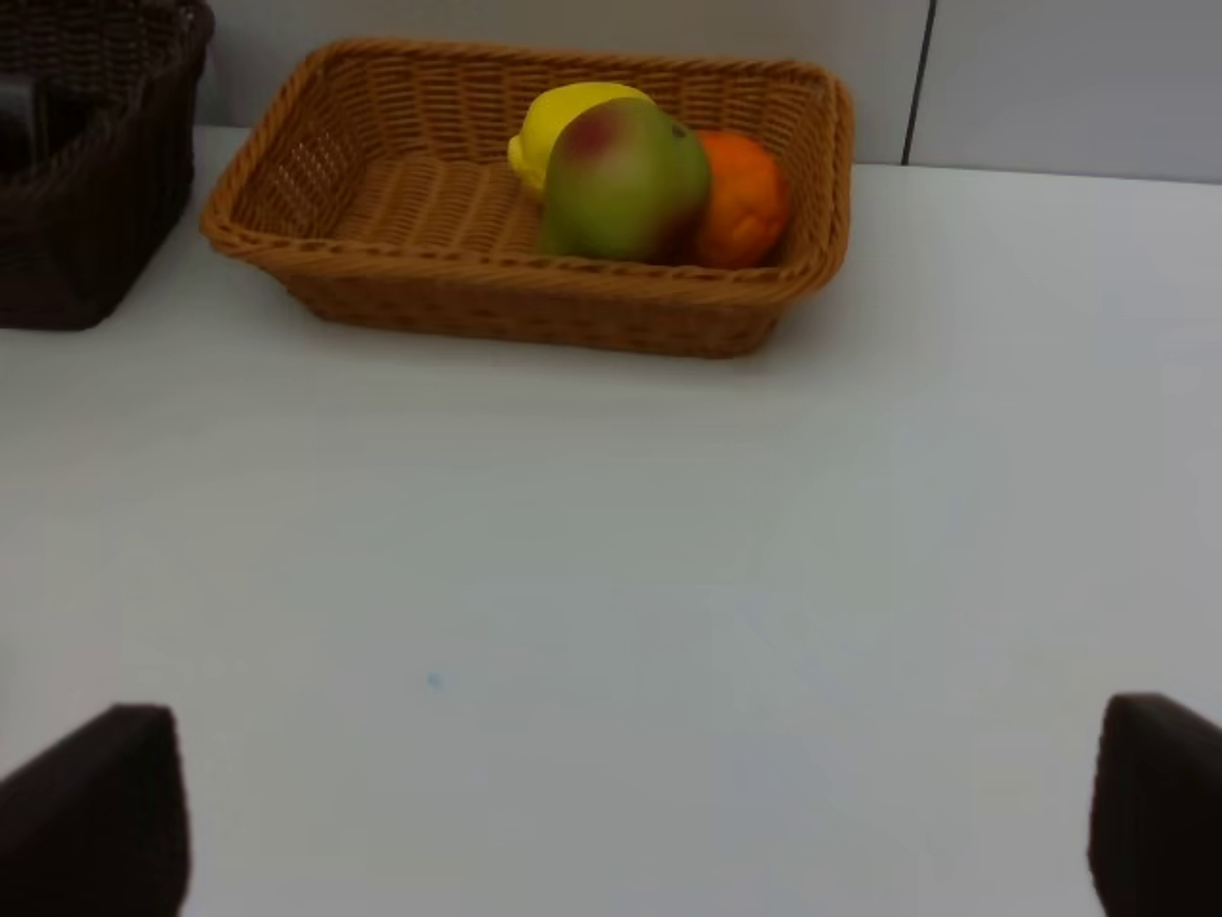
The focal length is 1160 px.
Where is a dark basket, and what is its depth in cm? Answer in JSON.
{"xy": [96, 193], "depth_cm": 55.8}
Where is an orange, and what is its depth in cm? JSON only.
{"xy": [747, 197], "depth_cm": 56.4}
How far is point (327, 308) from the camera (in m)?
0.58
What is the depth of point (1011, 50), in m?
0.62
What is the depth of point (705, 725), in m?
0.43
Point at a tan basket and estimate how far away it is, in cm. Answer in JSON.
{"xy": [384, 287], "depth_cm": 55.3}
